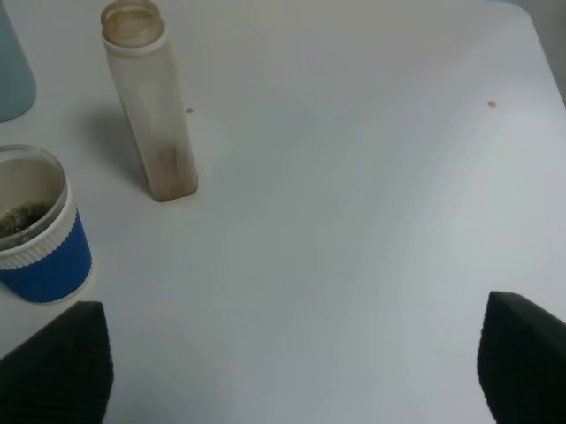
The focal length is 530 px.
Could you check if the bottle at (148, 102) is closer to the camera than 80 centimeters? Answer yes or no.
Yes

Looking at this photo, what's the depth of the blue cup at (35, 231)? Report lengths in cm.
32.3 centimeters

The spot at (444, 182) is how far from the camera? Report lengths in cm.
46.7 centimeters

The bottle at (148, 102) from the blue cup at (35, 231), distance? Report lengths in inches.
4.4 inches

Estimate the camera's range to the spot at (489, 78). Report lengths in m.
0.560 meters

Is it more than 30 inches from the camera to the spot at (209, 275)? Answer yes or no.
No

